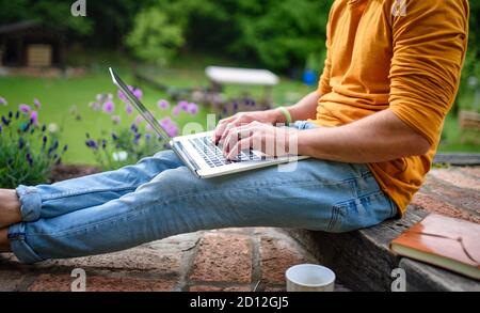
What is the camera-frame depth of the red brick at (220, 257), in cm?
147.7
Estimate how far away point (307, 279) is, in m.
1.150
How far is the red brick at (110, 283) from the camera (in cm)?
127.4
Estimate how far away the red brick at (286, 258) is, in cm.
150.7
